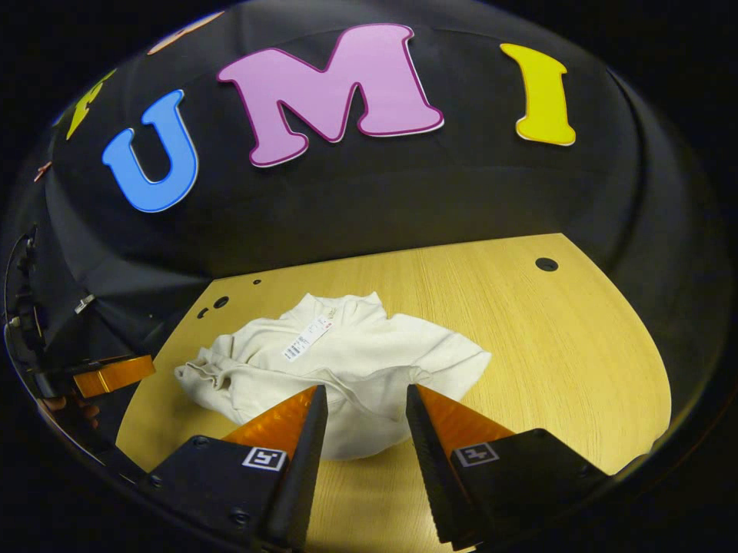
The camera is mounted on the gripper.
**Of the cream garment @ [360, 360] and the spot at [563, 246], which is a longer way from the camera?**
the spot at [563, 246]

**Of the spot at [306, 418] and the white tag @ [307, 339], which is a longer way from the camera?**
the white tag @ [307, 339]

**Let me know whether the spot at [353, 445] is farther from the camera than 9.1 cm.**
yes

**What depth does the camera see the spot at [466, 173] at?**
41.7 cm

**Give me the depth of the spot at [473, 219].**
52.8 cm

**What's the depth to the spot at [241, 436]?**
7.7 cm

